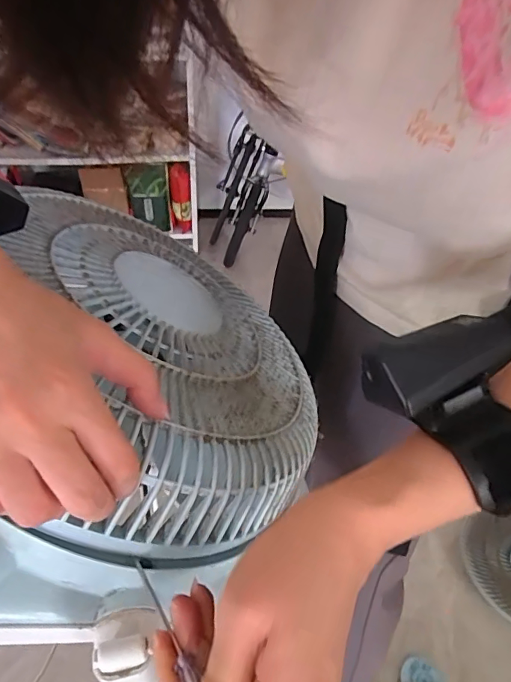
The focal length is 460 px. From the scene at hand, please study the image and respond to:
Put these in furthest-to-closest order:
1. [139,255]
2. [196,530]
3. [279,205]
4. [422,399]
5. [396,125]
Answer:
[279,205]
[139,255]
[196,530]
[422,399]
[396,125]

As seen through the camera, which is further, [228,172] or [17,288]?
[228,172]

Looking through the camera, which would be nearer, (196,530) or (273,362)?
(196,530)

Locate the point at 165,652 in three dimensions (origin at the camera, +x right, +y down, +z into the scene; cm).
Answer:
(-4.0, 13.9, 19.5)

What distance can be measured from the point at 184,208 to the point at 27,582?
1.719 m

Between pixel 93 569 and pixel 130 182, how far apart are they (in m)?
1.752

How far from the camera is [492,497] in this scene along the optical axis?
0.664 ft

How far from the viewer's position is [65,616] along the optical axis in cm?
23.4

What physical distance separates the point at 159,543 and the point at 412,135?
0.230 metres

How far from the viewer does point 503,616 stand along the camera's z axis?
37.23 inches

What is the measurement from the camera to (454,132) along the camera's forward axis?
0.178 metres

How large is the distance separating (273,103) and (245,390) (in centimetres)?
20.2

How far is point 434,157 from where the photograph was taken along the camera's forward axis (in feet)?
0.631

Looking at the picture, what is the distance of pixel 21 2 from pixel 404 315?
327mm

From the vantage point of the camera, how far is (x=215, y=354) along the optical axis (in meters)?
0.322

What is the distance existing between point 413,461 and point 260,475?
9.8 cm

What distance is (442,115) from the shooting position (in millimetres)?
178

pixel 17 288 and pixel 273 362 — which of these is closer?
pixel 17 288

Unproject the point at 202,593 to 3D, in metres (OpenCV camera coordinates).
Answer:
(-0.025, 0.122, 0.215)

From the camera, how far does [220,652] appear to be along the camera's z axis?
0.172 metres

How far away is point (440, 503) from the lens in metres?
0.202

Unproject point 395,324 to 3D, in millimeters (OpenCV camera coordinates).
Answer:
(116, -12, 394)

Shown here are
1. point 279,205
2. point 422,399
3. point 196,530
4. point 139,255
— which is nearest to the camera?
point 422,399
